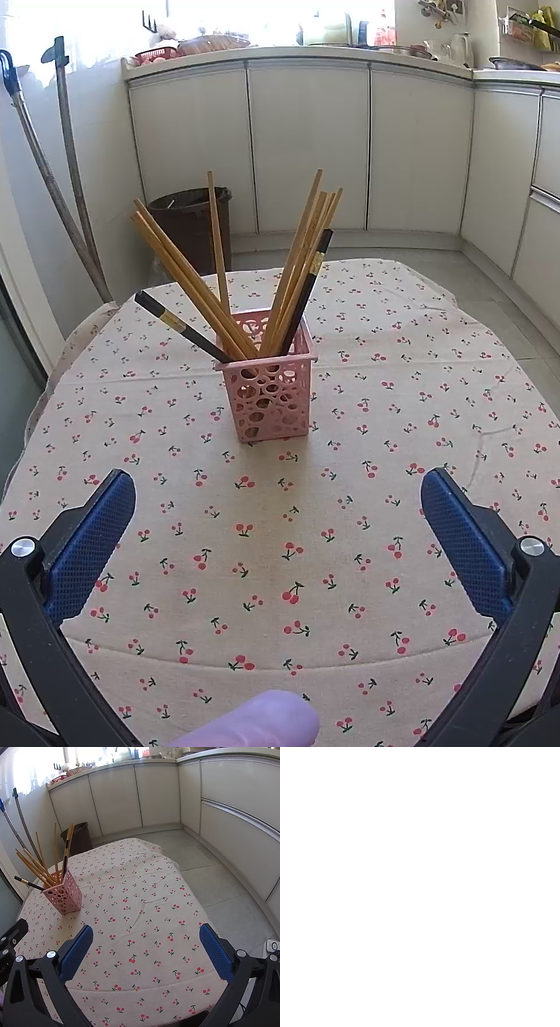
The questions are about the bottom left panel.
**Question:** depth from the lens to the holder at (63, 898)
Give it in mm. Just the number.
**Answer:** 293

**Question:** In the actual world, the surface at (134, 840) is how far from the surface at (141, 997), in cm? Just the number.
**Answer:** 55.6

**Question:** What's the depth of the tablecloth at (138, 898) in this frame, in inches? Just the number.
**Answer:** 13.1

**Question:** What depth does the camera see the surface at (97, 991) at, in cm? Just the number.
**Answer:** 18.0

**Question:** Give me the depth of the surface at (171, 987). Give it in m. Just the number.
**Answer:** 0.174

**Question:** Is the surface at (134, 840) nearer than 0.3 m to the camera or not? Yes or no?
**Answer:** No

